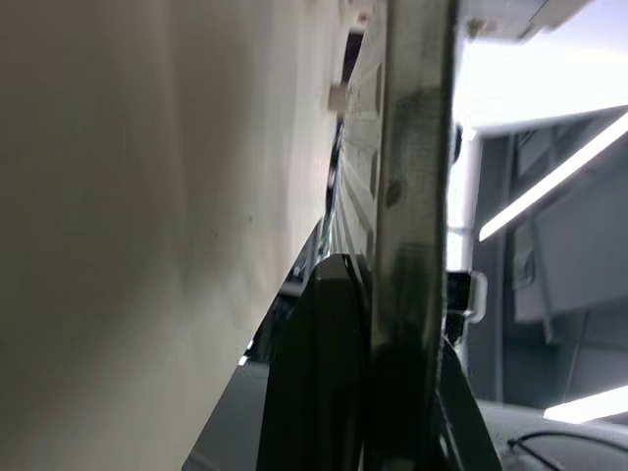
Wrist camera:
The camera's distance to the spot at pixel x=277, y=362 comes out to 0.063 meters.
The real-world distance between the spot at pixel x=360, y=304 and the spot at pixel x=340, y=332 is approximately 0.008 meters.
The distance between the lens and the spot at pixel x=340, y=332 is 0.064 meters.
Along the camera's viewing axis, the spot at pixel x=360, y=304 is 0.070 meters out.
